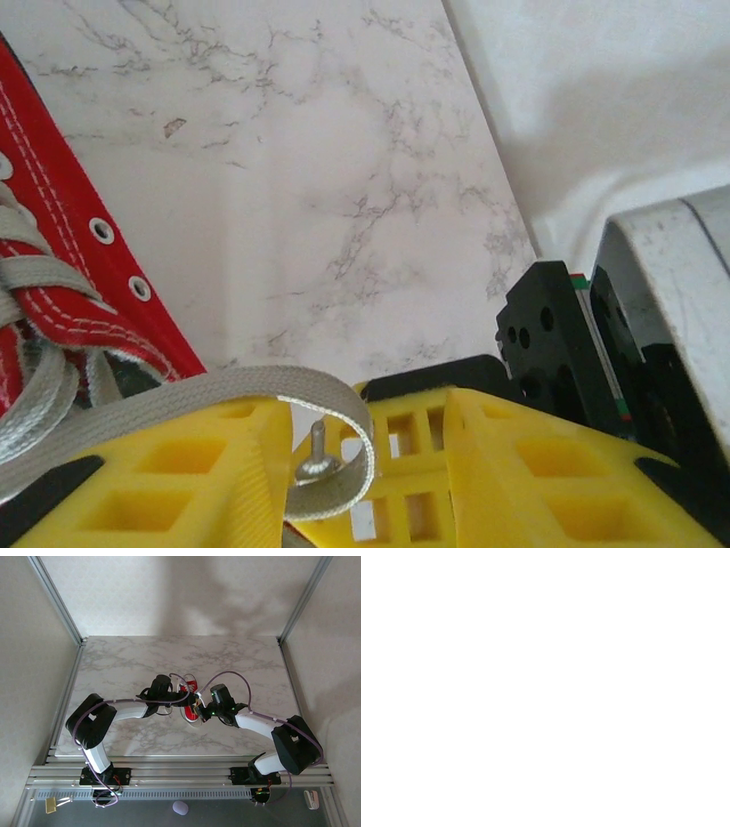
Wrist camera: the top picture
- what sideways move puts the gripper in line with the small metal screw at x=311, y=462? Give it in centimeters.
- I'd say 1.4 cm left.
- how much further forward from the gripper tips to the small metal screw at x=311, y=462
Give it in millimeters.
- Something like 5 mm.
